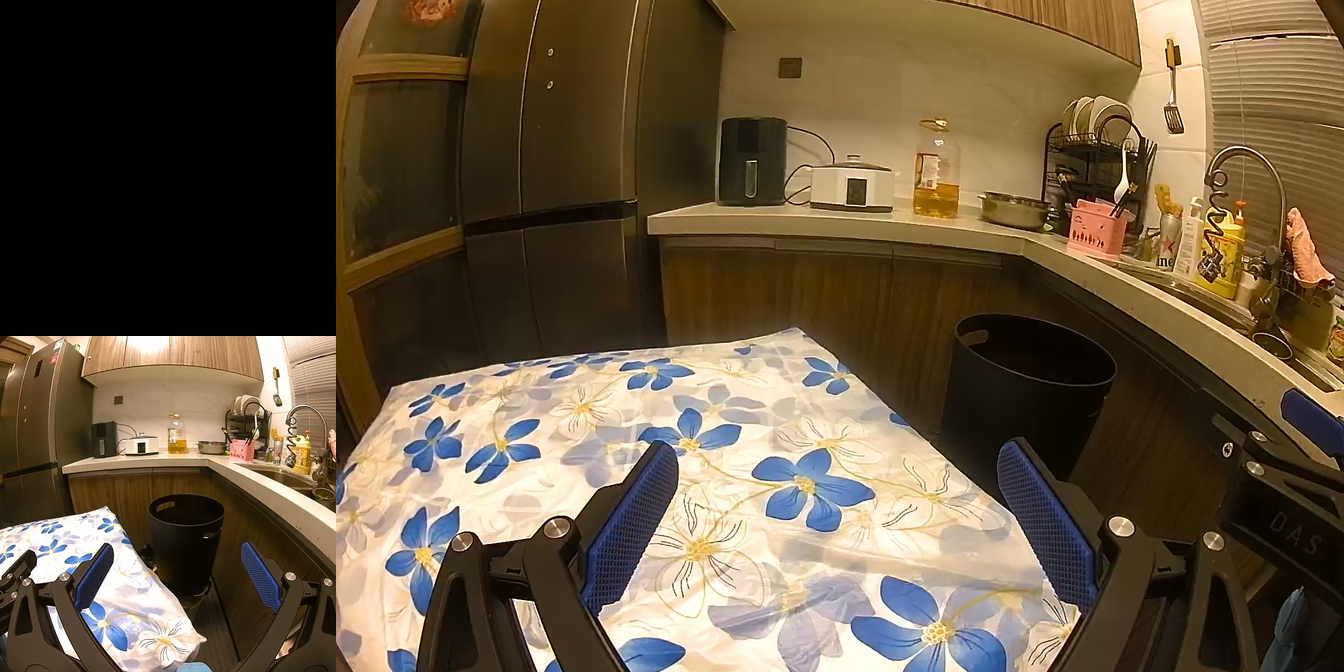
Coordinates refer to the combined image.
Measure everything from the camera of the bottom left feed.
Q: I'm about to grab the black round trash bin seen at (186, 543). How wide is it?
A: About 18.6 centimetres, judging by the image.
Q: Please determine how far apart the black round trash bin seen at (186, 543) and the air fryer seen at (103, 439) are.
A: Around 112.4 centimetres.
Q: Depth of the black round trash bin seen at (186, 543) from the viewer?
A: Estimated at 37.3 centimetres.
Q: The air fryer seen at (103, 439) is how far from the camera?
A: Its depth is about 110.3 centimetres.
